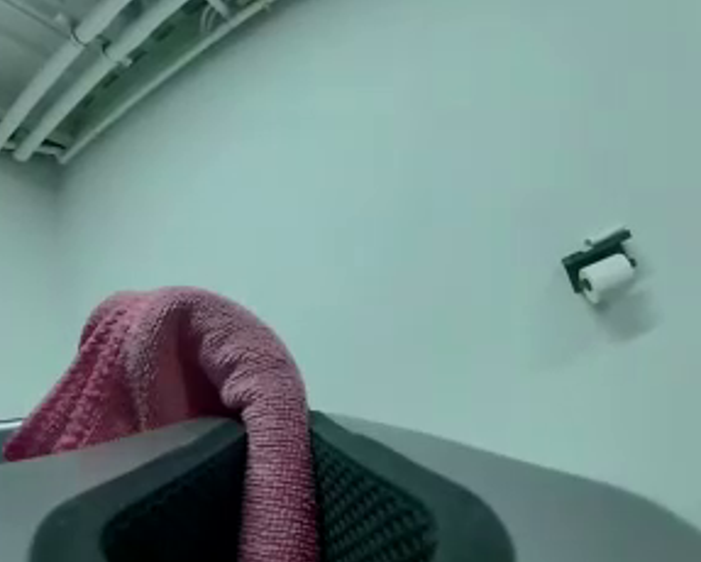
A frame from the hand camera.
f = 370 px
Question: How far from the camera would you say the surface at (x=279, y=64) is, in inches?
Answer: 52.1 in

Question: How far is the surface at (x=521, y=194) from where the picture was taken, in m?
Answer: 1.022 m

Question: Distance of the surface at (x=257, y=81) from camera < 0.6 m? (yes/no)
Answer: no

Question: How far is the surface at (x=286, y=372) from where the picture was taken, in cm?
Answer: 10.4 cm

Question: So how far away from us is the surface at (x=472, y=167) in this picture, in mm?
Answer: 1070 mm

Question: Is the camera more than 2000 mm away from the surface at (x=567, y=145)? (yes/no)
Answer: no

